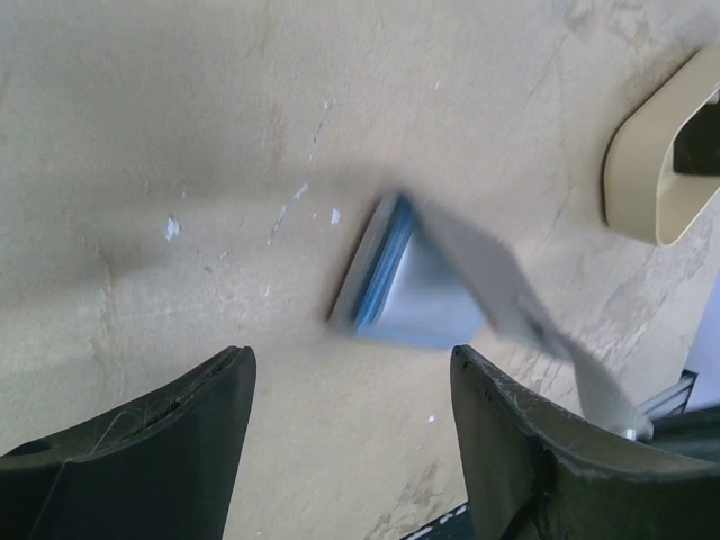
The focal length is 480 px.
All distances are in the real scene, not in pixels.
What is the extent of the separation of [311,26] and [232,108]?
4.5cm

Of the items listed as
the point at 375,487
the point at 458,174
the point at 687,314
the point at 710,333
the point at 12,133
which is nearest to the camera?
the point at 12,133

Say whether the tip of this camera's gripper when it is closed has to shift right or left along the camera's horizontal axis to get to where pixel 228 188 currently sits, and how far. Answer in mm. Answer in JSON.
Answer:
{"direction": "left", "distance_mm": 47}

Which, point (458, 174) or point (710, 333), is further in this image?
point (710, 333)

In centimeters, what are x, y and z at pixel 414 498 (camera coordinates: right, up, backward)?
(3.8, -15.9, -33.1)

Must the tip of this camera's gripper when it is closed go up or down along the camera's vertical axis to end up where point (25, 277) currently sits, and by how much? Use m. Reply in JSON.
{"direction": "up", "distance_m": 0.024}

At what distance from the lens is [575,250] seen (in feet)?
1.184

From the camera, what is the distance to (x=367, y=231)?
0.231m

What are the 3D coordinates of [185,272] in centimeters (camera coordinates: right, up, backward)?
(-6.6, -0.1, -18.4)

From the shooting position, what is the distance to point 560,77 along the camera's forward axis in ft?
0.938

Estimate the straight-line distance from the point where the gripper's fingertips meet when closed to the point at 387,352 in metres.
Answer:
0.122

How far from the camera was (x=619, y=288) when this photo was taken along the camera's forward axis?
17.09 inches

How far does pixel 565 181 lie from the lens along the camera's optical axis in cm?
32.3

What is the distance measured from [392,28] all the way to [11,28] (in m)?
0.135

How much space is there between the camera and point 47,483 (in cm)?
5.5

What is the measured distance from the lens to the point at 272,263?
0.206 metres

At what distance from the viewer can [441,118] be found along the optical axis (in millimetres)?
238

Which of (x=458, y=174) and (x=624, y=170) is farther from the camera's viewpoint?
(x=624, y=170)

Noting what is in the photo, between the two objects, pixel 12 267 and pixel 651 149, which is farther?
pixel 651 149

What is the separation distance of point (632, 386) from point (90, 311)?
569 mm

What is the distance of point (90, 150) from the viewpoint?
153 mm

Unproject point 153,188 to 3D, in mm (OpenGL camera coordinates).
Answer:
(-71, 28, -168)

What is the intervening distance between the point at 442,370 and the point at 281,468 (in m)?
0.115

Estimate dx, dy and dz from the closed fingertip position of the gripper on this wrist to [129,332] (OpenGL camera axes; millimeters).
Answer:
(-81, 4, -30)

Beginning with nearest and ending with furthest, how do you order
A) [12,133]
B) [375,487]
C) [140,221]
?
[12,133], [140,221], [375,487]

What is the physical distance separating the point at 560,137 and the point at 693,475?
302 mm

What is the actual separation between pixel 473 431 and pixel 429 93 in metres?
0.168
